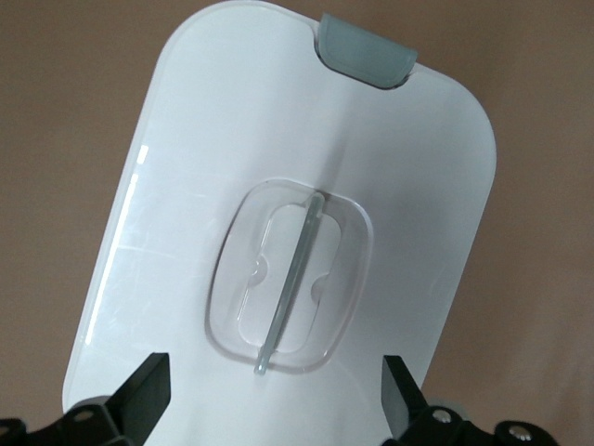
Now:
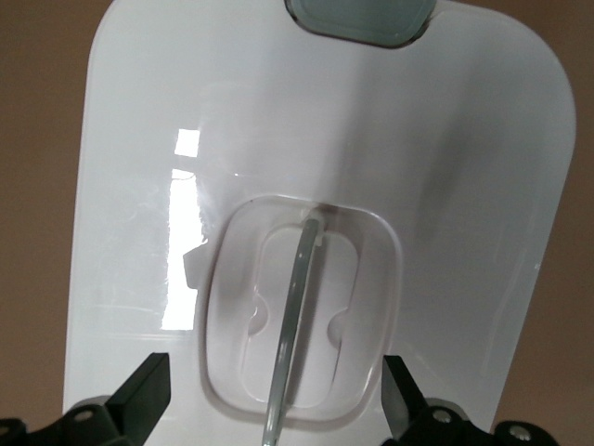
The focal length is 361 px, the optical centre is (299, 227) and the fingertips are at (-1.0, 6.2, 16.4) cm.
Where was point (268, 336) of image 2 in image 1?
[265, 290]
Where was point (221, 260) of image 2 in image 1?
[235, 225]
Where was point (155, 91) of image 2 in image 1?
[208, 90]
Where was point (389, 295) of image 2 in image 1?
[360, 267]
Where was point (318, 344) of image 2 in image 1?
[303, 300]
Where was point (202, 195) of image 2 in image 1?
[231, 172]
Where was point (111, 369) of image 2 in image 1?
[130, 304]
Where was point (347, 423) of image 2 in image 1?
[315, 369]
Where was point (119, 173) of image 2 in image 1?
[169, 146]
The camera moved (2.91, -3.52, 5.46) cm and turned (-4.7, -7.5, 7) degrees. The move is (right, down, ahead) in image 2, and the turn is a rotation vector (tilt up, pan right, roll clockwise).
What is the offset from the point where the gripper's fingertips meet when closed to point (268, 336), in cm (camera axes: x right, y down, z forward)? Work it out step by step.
Same point in image 1: (265, 290)
Lens distortion: small
With the camera's turn undone = (265, 290) rotated by (4.7, 7.5, -7) degrees = (318, 261)
Shift in y = 261 - 336 = -75 px
Pixels from centre = 261 - 227 = 34 px
Depth = (focal length * move down - pixels from centre * move ahead) / shift = (361 * (-3.52) - 34 * 5.46) / (-75) = (-1270.72 - 185.64) / (-75) = -1456.36 / (-75) = 19.4 cm
Right of the camera = (x - centre x) * depth / focal length = (268 - 299) * 19.4 / 361 = -1.7 cm
Down from the camera = (y - centre y) * depth / focal length = (336 - 227) * 19.4 / 361 = 5.9 cm
Offset = (right, down, depth) - fingertips = (-1.7, 5.9, 19.4) - (-1.0, 6.2, 16.4) = (-0.7, -0.3, 3.0) cm
If I closed now, would that point be between the fingertips? no
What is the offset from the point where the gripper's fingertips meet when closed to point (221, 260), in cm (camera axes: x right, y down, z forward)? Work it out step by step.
Same point in image 1: (235, 225)
Lens distortion: small
With the camera's turn undone = (235, 225) rotated by (4.7, 7.5, -7) degrees = (281, 200)
Shift in x = 281 - 221 = 60 px
Pixels from centre = 281 - 299 = -18 px
Depth = (focal length * move right - pixels from centre * move ahead) / shift = (361 * 2.91 - (-18) * 5.46) / 60 = (1050.51 - (-98.28)) / 60 = 1148.79 / 60 = 19.1 cm
Right of the camera = (x - centre x) * depth / focal length = (221 - 299) * 19.1 / 361 = -4.1 cm
Down from the camera = (y - centre y) * depth / focal length = (260 - 227) * 19.1 / 361 = 1.7 cm
Offset = (right, down, depth) - fingertips = (-4.1, 1.7, 19.1) - (-1.0, 6.2, 16.4) = (-3.1, -4.5, 2.7) cm
If I closed now, would that point be between the fingertips? no
